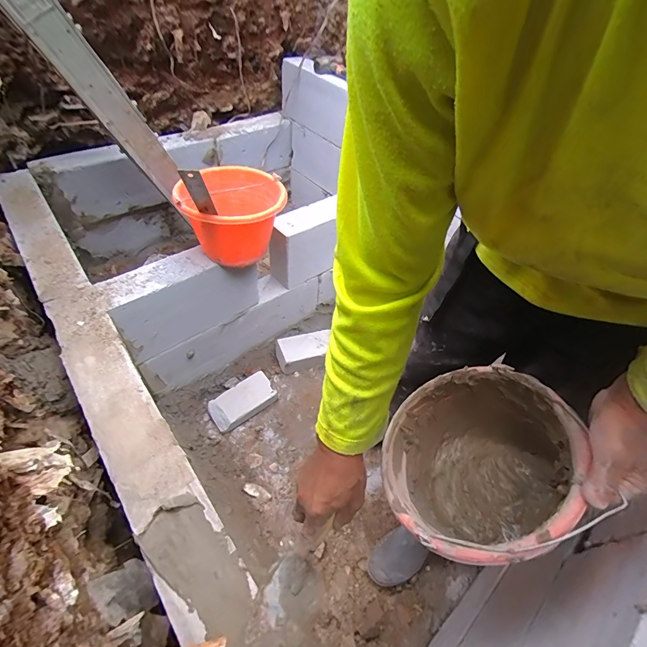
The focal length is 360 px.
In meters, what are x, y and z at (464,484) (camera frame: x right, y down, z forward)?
(0.209, 0.240, 0.528)

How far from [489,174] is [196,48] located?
1549 millimetres

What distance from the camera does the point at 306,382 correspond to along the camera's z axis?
120.5 cm

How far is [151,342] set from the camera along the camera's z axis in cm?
89.2

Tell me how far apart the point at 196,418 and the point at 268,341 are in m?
0.335

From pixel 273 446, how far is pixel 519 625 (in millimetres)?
718

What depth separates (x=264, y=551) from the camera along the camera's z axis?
0.847 meters

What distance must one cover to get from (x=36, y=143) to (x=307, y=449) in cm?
133.9

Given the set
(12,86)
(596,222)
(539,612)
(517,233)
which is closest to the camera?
(596,222)

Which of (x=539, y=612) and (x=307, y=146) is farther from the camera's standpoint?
(x=307, y=146)

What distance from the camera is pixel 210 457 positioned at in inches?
39.77

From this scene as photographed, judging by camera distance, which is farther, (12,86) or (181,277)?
(12,86)

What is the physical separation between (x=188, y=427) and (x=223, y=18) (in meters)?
1.469

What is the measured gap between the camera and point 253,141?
1.555 metres

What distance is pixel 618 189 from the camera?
0.201m

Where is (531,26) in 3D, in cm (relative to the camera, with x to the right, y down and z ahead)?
(9.1, -13.0, 15.6)

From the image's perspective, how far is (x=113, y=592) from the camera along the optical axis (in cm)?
51.9

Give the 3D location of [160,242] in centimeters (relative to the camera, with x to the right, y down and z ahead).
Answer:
(-70.7, -35.1, 153.9)

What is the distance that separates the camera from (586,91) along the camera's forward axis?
0.560ft

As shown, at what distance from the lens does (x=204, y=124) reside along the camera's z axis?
1.491m

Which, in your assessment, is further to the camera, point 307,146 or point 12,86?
point 307,146

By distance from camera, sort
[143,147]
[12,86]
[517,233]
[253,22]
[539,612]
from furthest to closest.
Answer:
1. [253,22]
2. [12,86]
3. [143,147]
4. [539,612]
5. [517,233]

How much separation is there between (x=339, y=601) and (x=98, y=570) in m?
0.512
